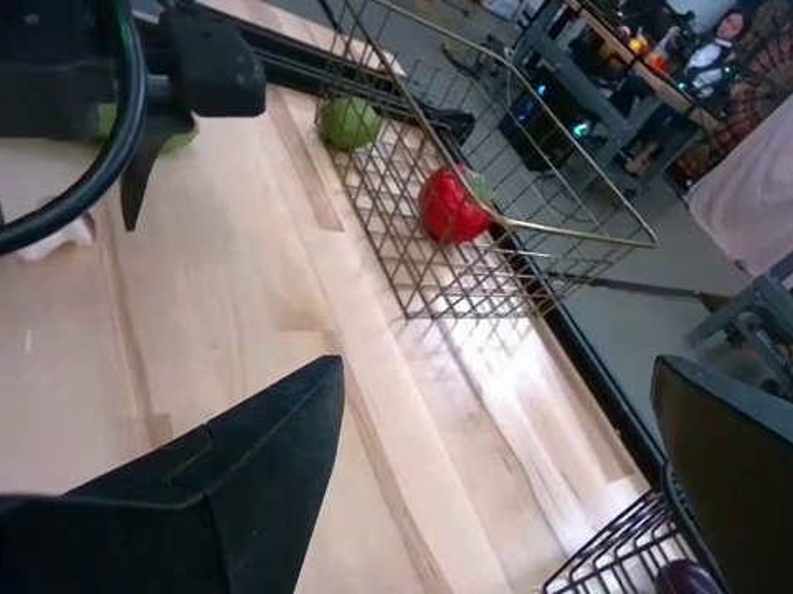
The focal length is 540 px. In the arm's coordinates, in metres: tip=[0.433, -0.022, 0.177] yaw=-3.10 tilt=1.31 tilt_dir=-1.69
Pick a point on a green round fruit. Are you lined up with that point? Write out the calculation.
Green round fruit: at (349, 122)
Where the gripper would land, going straight down: below the image
Gap right in the image ≈ -0.048 m
Gap up in the image ≈ 0.407 m
Image right, in the arm's axes = (cos(yaw), sin(yaw)) = (cos(-3.10), sin(-3.10)) = (-0.999, -0.042)
Image up, in the arm's axes = (-sin(yaw), cos(yaw)) = (0.042, -0.999)
Move = gap right × image right + gap up × image up = -0.048 × (-0.999, -0.042) + 0.407 × (0.042, -0.999) = (0.065, -0.405) m
Target = tip + move = (0.433, -0.022) + (0.065, -0.405) = (0.498, -0.427) m
Distance to move = √(0.065² + (-0.405)²) = 0.410 m
Lined up (within 0.02 m)? 0.410 ≥ 0.02, so no
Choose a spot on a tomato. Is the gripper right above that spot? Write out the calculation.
Tomato: at (455, 220)
Where the gripper would land, going straight down: below the image
Gap right in the image ≈ 0.065 m
Gap up in the image ≈ 0.329 m
Image right, in the arm's axes = (cos(yaw), sin(yaw)) = (cos(-3.10), sin(-3.10)) = (-0.999, -0.042)
Image up, in the arm's axes = (-sin(yaw), cos(yaw)) = (0.042, -0.999)
Move = gap right × image right + gap up × image up = 0.065 × (-0.999, -0.042) + 0.329 × (0.042, -0.999) = (-0.051, -0.331) m
Target = tip + move = (0.433, -0.022) + (-0.051, -0.331) = (0.382, -0.353) m
Distance to move = √((-0.051)² + (-0.331)²) = 0.335 m
Lined up (within 0.02 m)? 0.335 ≥ 0.02, so no
